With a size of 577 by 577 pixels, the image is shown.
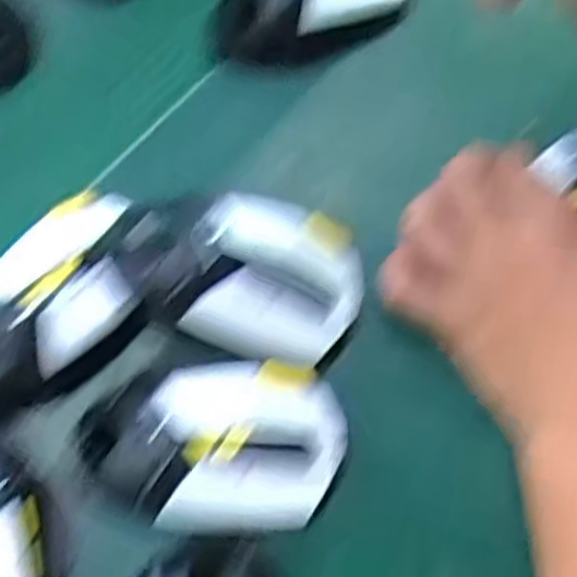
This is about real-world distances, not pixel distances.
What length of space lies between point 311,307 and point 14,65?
0.249 metres

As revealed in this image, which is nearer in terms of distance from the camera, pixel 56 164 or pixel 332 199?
pixel 332 199

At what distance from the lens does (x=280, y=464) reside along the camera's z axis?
363mm

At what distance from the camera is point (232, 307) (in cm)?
37.0

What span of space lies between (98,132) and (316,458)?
259mm

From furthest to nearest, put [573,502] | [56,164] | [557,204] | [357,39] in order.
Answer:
[56,164]
[357,39]
[557,204]
[573,502]

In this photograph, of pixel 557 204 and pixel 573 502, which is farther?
pixel 557 204

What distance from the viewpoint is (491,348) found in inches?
14.61

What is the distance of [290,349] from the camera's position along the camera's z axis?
38.1 cm

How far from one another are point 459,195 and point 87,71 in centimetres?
25.3

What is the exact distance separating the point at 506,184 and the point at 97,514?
0.801 feet

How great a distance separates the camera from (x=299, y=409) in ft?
1.223

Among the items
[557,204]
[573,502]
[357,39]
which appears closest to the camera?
[573,502]

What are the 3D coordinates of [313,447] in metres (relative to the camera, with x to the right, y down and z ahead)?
(0.011, 0.071, 0.370)

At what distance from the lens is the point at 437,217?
1.258ft

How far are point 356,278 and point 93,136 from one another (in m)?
0.214

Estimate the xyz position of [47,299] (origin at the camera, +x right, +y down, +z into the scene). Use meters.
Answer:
(-0.112, 0.005, 0.382)

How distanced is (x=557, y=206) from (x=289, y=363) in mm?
145

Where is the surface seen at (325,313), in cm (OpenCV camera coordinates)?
(1.8, 1.2, 38.8)

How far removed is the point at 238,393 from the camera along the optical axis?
0.367 meters

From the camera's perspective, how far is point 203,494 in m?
0.352

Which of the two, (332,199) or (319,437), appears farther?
(332,199)

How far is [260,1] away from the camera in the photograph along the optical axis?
1.462 feet
